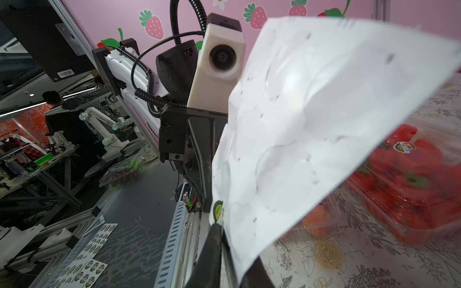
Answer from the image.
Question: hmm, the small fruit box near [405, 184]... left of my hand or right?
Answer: It's right for the small fruit box near [405, 184].

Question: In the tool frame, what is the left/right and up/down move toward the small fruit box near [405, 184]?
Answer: Move the gripper 9.4 in to the right and 2.3 in down.

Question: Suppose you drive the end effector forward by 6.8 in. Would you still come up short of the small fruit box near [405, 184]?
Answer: no

